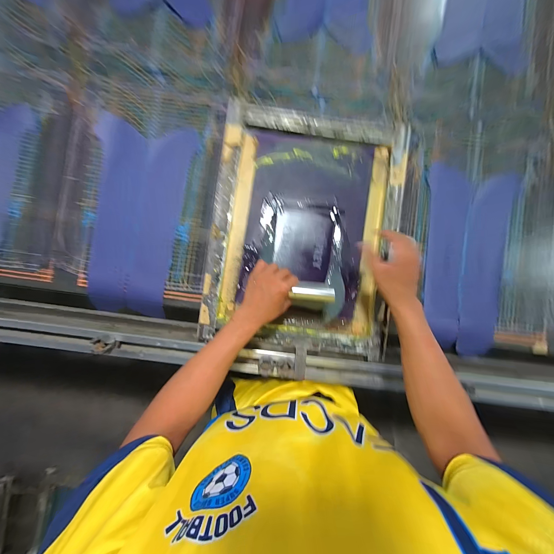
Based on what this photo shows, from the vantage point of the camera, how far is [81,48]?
1.829ft

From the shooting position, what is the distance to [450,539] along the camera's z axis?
0.186 metres

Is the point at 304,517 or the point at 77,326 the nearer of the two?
the point at 304,517

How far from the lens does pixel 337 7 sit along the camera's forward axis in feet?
1.865

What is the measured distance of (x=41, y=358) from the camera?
1357mm

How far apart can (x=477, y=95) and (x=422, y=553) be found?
847 millimetres

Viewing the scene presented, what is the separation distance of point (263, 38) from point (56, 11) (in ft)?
1.651

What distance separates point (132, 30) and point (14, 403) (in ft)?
6.077

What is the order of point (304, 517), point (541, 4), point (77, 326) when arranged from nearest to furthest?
1. point (304, 517)
2. point (77, 326)
3. point (541, 4)

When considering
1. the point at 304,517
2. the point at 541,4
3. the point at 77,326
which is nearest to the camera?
the point at 304,517

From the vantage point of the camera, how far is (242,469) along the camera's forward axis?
0.803ft

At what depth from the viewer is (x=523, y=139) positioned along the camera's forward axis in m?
0.573

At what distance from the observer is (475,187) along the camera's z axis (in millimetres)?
561

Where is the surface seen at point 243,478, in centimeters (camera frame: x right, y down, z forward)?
(-3.3, 20.1, 23.3)

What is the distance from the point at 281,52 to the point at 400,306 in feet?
2.169

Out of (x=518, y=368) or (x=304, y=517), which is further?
(x=518, y=368)

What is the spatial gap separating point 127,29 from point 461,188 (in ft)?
2.928

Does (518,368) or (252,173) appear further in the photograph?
(518,368)

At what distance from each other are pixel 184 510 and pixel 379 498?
0.594 ft

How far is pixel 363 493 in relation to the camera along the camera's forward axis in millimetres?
222

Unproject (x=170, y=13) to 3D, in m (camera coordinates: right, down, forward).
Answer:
(-0.258, -0.639, 0.568)

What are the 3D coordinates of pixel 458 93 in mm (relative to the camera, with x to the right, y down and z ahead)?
(443, -448, 571)

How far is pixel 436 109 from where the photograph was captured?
0.571 metres
